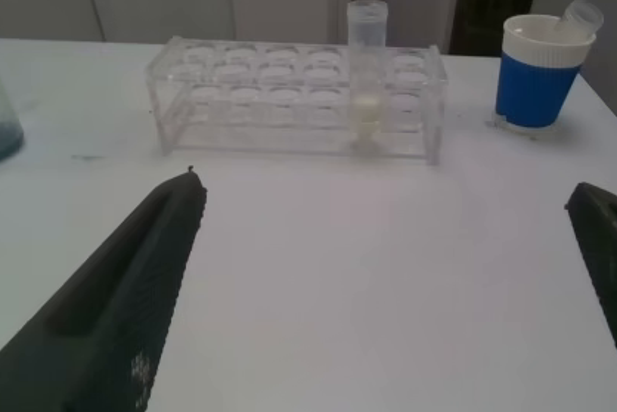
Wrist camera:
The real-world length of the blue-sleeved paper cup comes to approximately 4.2 in.
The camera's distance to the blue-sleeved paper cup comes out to 15.8 in.
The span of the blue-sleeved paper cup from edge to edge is 2.5 in.
